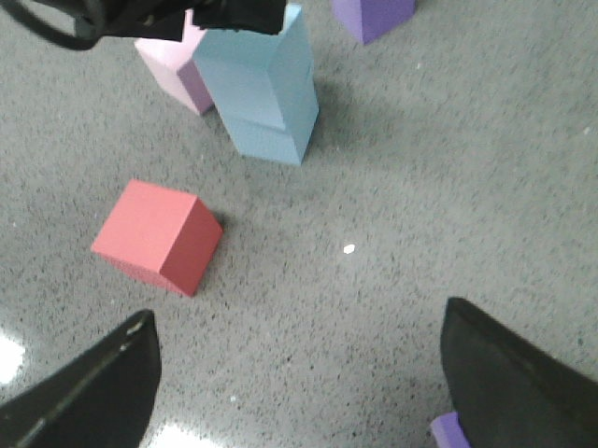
depth at the spot at column 420, row 209 ... 14.5 in
the spot at column 414, row 274 observed depth ... 13.5 in
viewer distance to the spot at column 566, row 227 ... 13.4 in
the spot at column 59, row 285-the spot at column 38, row 394 closer to camera ... the spot at column 38, row 394
camera depth of the spot at column 78, row 259 ... 15.9 in
distance camera to the spot at column 304, row 133 ... 15.7 in
